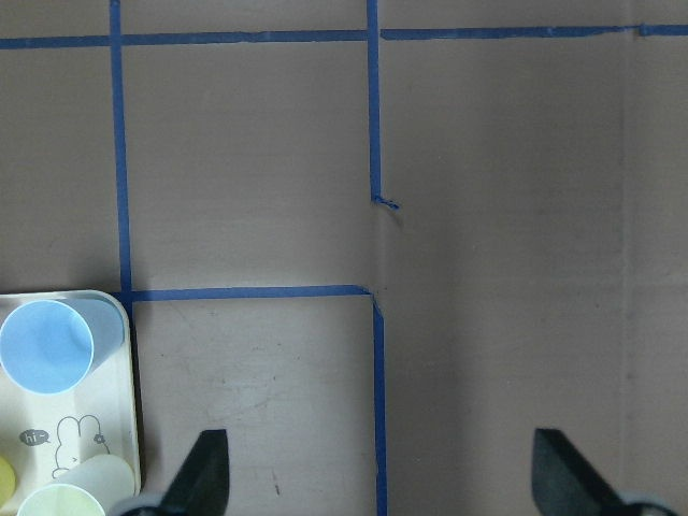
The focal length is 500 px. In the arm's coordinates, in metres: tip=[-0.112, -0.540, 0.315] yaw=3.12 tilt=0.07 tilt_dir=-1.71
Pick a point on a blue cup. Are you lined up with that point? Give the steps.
Blue cup: pixel (54, 341)
Going straight down, the gripper lands at: (357, 307)
Offset right in the picture ≈ -0.279 m
Offset up in the picture ≈ -0.027 m
Picture right, in the arm's axes = (cos(yaw), sin(yaw)) = (cos(3.12), sin(3.12)) = (-1.000, 0.022)
Picture up, in the arm's axes = (-sin(yaw), cos(yaw)) = (-0.022, -1.000)
Move = offset right × picture right + offset up × picture up = -0.279 × (-1.000, 0.022) + (-0.027) × (-0.022, -1.000) = (0.280, 0.021) m
New position = tip + move = (-0.112, -0.540) + (0.280, 0.021) = (0.168, -0.519) m
Distance to move = √(0.280² + 0.021²) = 0.281 m
Lined up (within 0.02 m)? 0.281 ≥ 0.02, so no
